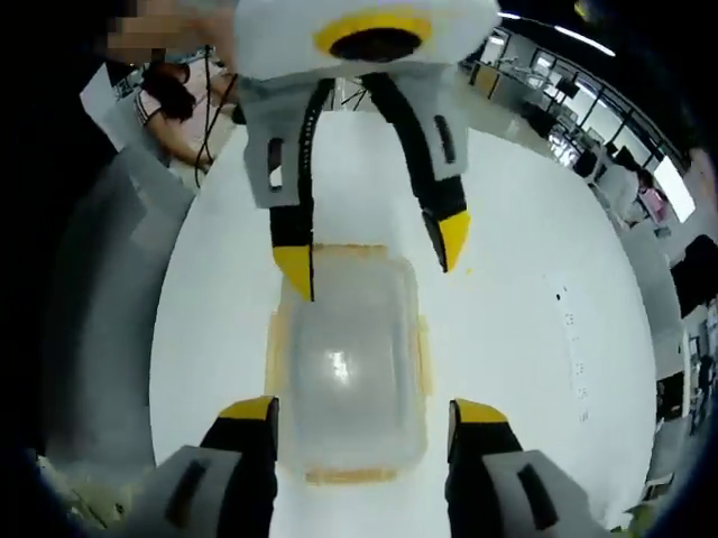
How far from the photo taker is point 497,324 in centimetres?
25.5

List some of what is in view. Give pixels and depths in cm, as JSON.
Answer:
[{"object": "container", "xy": [347, 364], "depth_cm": 22.4}]

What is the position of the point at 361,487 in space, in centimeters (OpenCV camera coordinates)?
(0.1, 19.5, 16.9)

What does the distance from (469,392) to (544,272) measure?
0.799ft

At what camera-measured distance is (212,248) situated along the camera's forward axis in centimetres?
26.6

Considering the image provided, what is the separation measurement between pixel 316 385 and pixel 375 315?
94mm

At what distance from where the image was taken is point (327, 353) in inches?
8.93

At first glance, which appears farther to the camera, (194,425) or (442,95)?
(194,425)

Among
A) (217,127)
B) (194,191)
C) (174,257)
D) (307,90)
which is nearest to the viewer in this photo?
(307,90)

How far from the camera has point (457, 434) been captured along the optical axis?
0.247ft

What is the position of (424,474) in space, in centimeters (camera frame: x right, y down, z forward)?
(6.4, 19.1, 17.7)

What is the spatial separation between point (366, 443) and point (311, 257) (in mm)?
181

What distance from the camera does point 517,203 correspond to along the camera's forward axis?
14.43 inches

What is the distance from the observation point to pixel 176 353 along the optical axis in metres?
0.20

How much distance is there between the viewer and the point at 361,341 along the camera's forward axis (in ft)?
0.77

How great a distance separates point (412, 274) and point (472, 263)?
91 mm

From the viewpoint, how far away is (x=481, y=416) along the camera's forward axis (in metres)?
0.08

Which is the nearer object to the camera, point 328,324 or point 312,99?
point 312,99
